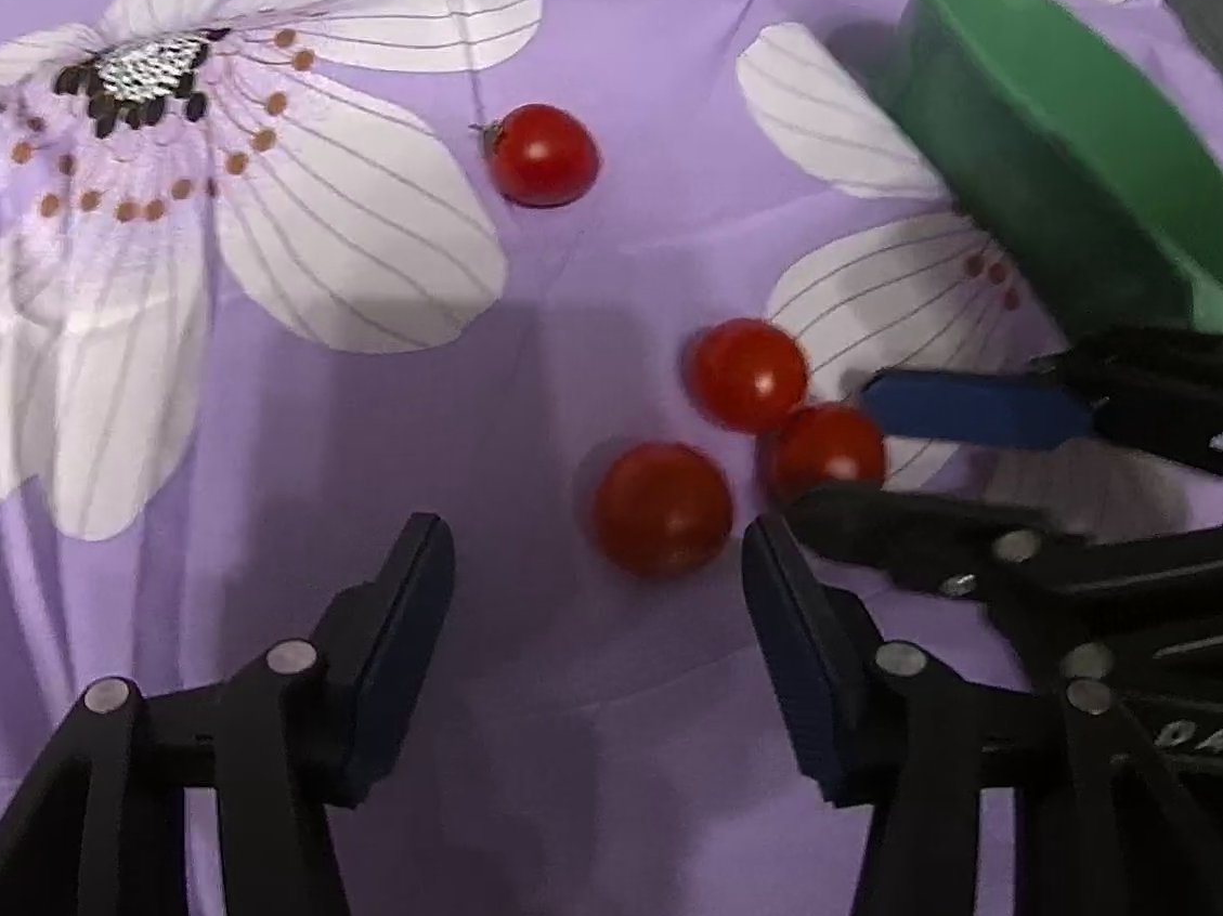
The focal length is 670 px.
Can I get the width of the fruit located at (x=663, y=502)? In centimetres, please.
About 2.8 cm.
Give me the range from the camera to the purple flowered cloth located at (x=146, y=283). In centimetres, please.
The camera is 13.4 cm from the purple flowered cloth located at (x=146, y=283).
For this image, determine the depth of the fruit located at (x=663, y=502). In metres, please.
That's 0.124 m.
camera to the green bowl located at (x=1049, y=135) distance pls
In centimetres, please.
That's 14.7 cm.
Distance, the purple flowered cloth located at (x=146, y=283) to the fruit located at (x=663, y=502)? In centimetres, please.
Roughly 13.3 cm in a straight line.
